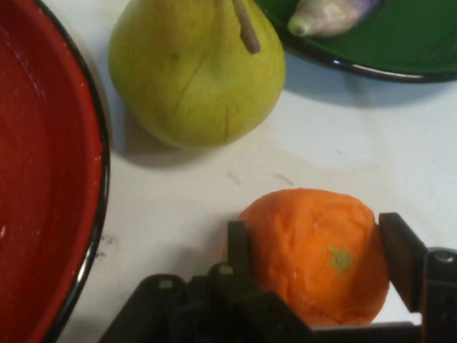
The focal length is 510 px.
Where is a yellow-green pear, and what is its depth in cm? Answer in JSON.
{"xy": [196, 55], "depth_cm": 18.4}
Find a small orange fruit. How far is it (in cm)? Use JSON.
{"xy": [319, 254], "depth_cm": 16.1}
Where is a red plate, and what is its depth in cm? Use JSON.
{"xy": [8, 174], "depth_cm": 21.5}
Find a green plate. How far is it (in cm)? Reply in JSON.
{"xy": [423, 30], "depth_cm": 29.7}
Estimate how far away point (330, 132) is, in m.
0.264
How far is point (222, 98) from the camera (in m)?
0.194
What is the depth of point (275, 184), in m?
0.246
